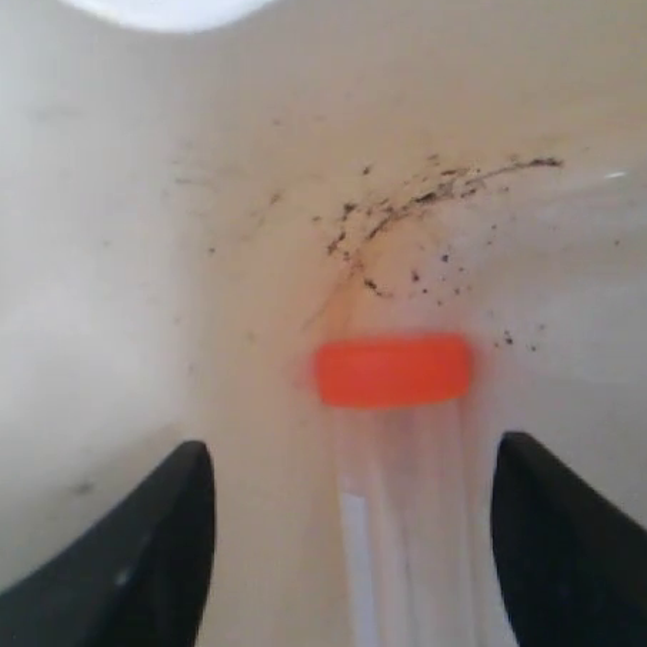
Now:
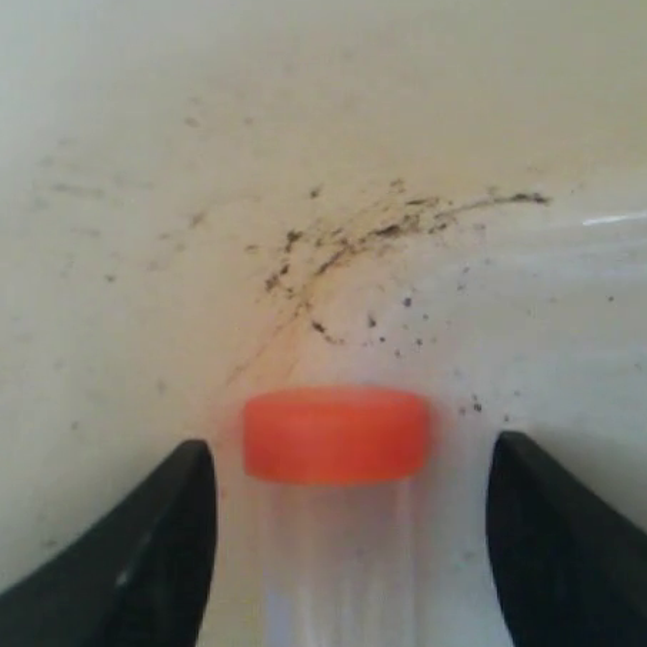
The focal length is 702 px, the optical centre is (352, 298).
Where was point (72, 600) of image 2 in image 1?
on the gripper
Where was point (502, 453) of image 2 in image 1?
on the gripper
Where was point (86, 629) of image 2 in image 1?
on the gripper
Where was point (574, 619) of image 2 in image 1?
on the gripper
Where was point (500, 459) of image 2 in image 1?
on the gripper
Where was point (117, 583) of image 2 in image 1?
on the gripper
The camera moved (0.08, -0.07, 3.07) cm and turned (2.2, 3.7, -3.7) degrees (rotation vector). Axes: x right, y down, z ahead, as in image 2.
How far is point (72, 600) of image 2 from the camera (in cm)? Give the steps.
Match in image 1: it moves with the camera, so can't triangulate
Depth ≈ 7.0 cm
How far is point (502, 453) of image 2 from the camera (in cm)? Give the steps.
Match in image 1: it moves with the camera, so can't triangulate
Depth ≈ 10.9 cm
